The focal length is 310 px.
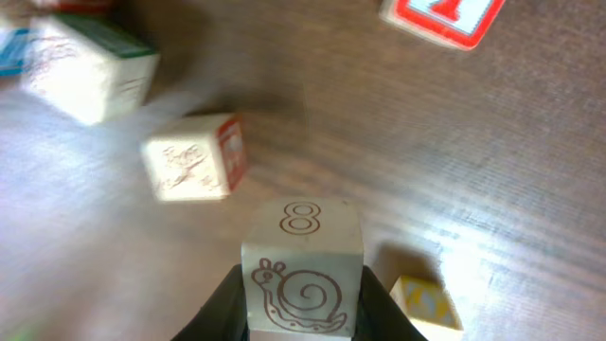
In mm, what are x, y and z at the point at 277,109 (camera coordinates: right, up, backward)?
(-10, 27, -139)

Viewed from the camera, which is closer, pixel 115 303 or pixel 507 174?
pixel 507 174

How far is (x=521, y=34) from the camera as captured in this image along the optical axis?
116 mm

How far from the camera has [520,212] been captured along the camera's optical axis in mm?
146

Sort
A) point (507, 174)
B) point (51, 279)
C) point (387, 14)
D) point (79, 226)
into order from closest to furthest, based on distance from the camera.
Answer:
point (387, 14) → point (507, 174) → point (79, 226) → point (51, 279)

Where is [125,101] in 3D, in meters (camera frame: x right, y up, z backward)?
(-0.077, 0.030, -0.135)

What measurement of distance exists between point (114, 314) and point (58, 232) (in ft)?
0.231

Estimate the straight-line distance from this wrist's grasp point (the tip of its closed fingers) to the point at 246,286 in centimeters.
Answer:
2.0

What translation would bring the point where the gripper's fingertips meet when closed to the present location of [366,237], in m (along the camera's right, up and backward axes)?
(0.035, -0.001, -0.067)

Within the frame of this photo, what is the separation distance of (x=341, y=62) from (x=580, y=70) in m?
0.093

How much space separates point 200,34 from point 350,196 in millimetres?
101

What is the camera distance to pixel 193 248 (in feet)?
0.590

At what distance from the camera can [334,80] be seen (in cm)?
13.1

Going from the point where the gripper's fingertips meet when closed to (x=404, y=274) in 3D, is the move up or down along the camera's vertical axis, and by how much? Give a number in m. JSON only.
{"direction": "down", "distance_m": 0.023}

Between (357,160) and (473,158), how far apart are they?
5.2 cm

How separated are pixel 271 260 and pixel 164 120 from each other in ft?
0.334

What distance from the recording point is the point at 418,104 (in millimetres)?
131

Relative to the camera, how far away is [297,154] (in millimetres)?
147

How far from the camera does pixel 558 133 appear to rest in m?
0.129

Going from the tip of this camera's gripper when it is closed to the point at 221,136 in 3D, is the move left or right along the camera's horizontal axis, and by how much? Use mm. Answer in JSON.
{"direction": "left", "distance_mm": 31}

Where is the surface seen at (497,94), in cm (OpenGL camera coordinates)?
(8.1, 3.1, -12.5)

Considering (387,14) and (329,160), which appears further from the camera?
(329,160)

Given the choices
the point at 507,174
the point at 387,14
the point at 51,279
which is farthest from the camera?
the point at 51,279

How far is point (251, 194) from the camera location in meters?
0.159

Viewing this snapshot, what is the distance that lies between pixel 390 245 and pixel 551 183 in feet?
0.258

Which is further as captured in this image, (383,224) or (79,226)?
(79,226)

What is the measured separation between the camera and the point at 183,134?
120 mm
